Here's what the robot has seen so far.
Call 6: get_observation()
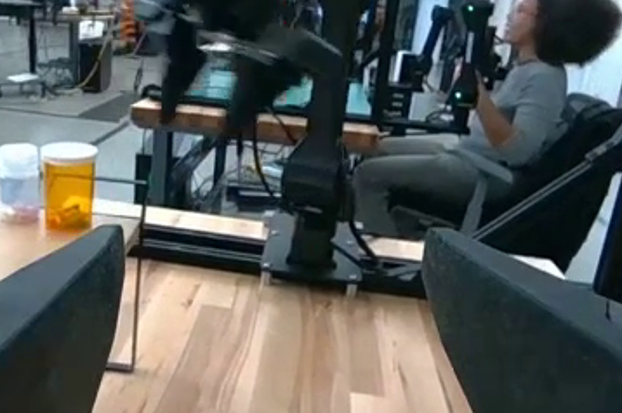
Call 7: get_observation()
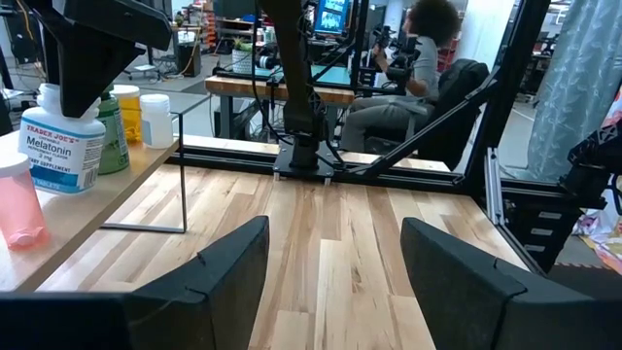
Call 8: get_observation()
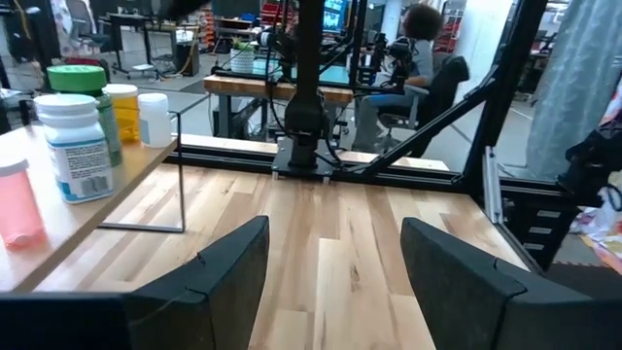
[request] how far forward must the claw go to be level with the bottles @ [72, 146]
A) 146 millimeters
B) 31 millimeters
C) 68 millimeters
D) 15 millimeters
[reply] A) 146 millimeters
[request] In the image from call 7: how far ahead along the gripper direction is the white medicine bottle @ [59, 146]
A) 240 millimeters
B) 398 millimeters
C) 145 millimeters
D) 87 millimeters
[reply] C) 145 millimeters
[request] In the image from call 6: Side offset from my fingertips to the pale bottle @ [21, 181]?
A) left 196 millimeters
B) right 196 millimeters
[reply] A) left 196 millimeters
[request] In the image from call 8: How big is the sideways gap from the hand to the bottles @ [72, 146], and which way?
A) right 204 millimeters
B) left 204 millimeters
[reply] B) left 204 millimeters
